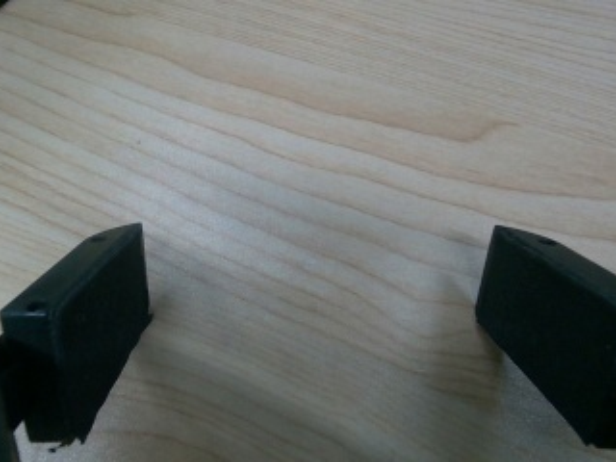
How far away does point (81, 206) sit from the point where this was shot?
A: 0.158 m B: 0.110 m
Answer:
B: 0.110 m
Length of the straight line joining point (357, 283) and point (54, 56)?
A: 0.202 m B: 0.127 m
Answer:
B: 0.127 m
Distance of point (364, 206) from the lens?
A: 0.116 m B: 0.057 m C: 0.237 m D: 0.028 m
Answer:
A: 0.116 m
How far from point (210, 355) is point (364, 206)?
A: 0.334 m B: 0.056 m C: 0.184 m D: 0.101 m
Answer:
B: 0.056 m
